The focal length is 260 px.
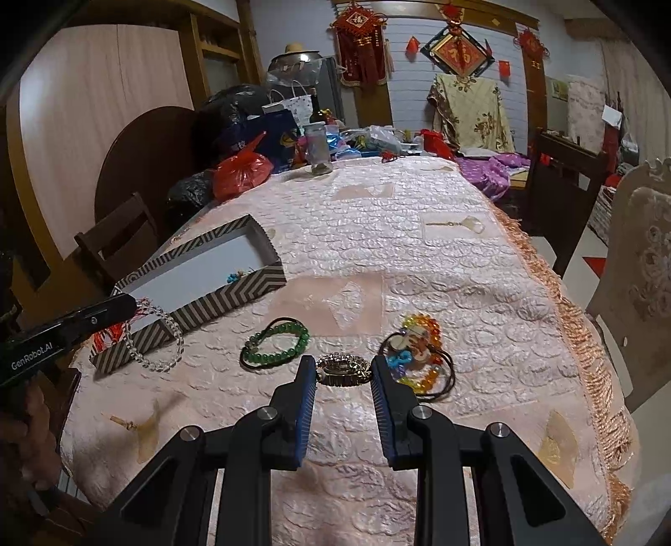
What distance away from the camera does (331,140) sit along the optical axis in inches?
31.70

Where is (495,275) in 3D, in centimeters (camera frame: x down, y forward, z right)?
(-2.9, 28.2, 19.8)

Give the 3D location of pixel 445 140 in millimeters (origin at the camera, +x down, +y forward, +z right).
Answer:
(-1717, 2251, 1163)

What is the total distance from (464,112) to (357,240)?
2842mm

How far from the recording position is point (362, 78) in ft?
6.391

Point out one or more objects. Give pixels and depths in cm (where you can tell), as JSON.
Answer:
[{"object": "green bead bracelet", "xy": [276, 342]}, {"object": "striped box", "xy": [218, 292], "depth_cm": 29.2}, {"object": "bench", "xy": [419, 252], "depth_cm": 34.4}, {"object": "gold metal bracelet", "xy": [343, 369]}, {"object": "clear bead bracelet", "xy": [157, 336]}]

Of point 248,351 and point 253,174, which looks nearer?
point 248,351

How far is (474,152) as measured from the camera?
81.35 inches

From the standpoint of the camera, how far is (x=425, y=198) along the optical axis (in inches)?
19.11

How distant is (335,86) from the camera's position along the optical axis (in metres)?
1.549

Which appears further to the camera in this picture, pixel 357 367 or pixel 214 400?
pixel 214 400

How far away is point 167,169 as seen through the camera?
1035 mm

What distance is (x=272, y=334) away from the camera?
272 mm

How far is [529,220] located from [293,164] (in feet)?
3.248

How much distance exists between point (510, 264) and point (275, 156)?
91.3 cm

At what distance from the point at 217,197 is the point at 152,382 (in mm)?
709

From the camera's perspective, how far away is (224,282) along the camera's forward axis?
1.205ft

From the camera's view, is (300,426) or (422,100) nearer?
(300,426)
